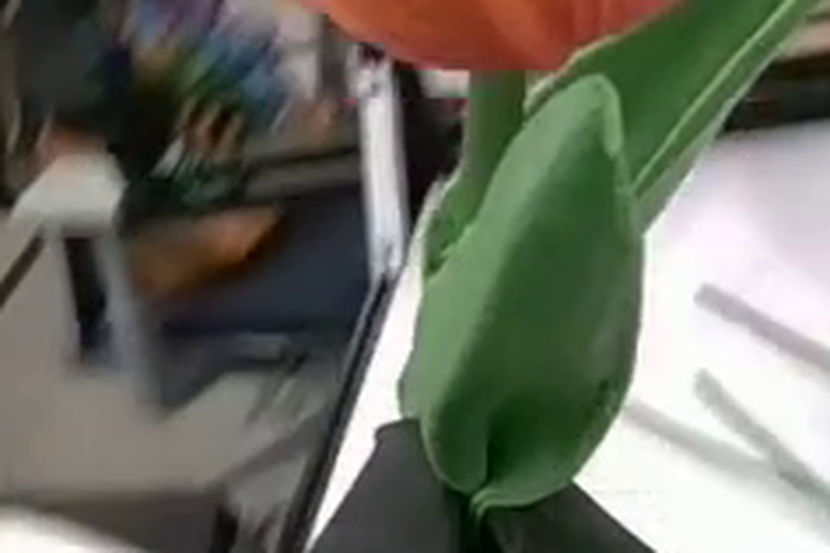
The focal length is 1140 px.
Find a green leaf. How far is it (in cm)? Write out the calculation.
Position in the image: (527, 327)
Opposite edges: (484, 510), (587, 85)
Size in pixels = sqrt((587 - 484)**2 + (510 - 85)**2) = 437 px
Actual size ~ 3.4 cm
Distance = focal length * actual size / size in pixels = 1140 * 3.4 / 437 = 8.9 cm
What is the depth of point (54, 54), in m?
0.885
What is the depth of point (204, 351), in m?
1.459
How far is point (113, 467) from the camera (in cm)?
171.7
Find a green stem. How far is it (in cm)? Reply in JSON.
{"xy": [495, 89], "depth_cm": 9.1}
